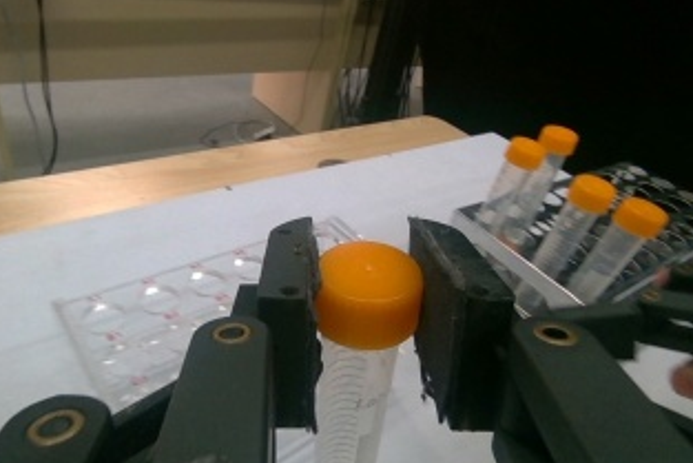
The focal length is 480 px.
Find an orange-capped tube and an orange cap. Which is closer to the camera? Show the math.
Orange-capped tube: pixel (348, 413), depth ≈ 9.9 cm
Orange cap: pixel (638, 215), depth ≈ 23.1 cm
Compare the depths: 9.9 < 23.1
Answer: orange-capped tube
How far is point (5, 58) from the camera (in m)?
1.243
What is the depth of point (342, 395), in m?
0.097
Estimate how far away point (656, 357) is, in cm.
34.4
